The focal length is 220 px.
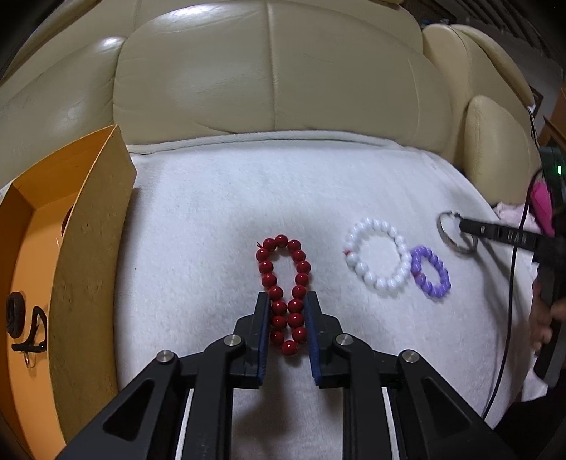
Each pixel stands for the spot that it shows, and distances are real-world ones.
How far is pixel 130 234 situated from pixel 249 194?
10.9 cm

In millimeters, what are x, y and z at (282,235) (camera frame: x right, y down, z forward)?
(-1, 4, 156)

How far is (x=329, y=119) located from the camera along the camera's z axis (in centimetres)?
27.7

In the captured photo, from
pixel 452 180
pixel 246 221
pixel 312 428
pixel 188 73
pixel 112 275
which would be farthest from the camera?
pixel 452 180

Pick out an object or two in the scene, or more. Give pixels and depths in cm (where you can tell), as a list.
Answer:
- white towel [213,218]: 16.8 cm
- white bead bracelet [376,260]
- red bead bracelet [284,283]
- orange box [41,254]

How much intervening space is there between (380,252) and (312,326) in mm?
104

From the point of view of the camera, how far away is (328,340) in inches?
3.02

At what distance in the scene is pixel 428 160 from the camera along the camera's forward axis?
1.024 ft

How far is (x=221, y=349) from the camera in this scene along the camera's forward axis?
0.068 meters

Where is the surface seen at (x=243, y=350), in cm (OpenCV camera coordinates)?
(-1.5, 4.5, 7.2)

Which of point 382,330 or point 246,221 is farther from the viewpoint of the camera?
point 246,221

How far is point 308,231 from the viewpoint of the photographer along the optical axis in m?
0.170

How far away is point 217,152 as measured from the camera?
23.7 centimetres

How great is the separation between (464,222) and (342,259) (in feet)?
0.558

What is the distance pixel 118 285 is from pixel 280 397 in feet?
0.428

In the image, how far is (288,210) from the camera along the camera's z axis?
0.597ft

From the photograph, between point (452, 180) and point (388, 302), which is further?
point (452, 180)

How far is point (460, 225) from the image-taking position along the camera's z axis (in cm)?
19.2
